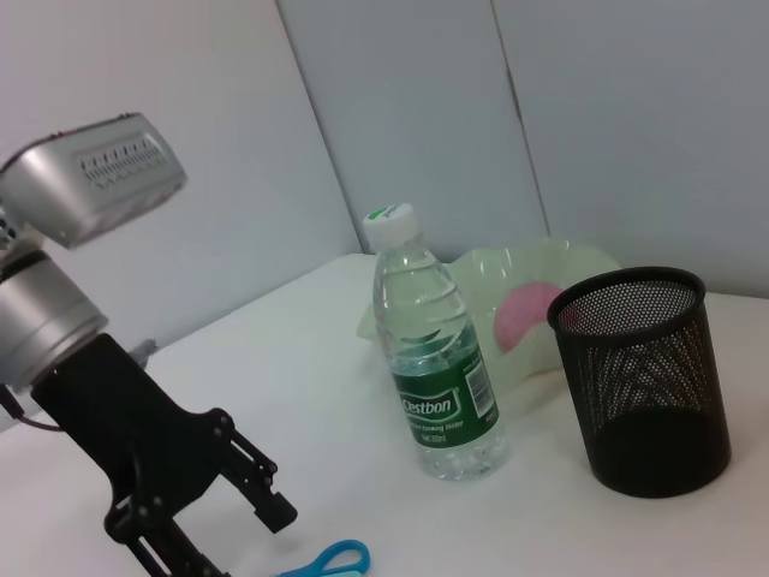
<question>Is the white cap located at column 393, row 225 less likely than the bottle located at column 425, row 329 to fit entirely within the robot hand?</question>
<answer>no</answer>
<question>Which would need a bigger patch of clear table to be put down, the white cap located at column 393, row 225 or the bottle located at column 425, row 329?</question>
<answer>the bottle</answer>
